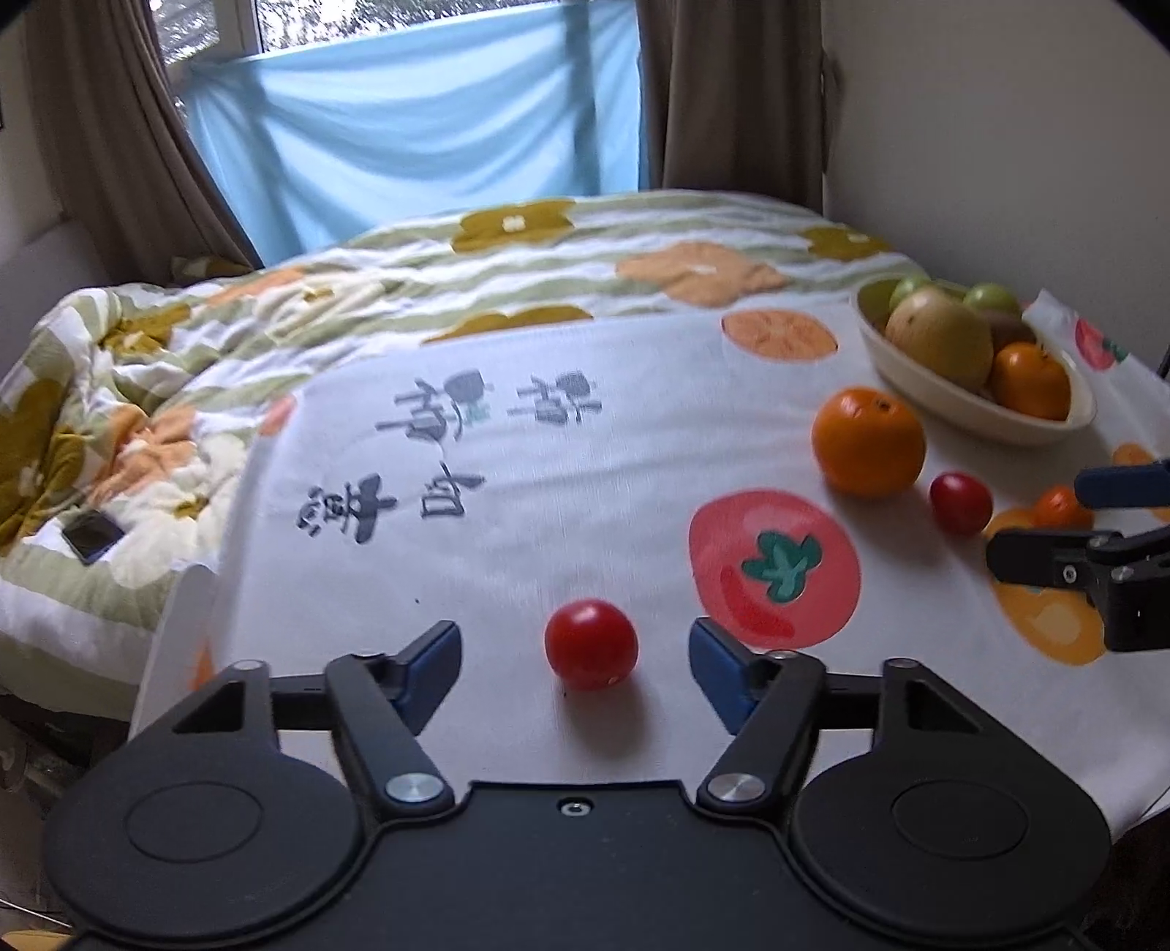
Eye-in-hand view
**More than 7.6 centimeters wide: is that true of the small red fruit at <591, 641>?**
No.

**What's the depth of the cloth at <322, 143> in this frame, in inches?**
~46.4 inches.

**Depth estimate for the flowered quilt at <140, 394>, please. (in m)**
~0.739 meters.

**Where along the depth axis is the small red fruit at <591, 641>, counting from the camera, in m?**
~0.181 meters.

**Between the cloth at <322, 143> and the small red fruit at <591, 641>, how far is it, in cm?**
~164.4 centimeters.

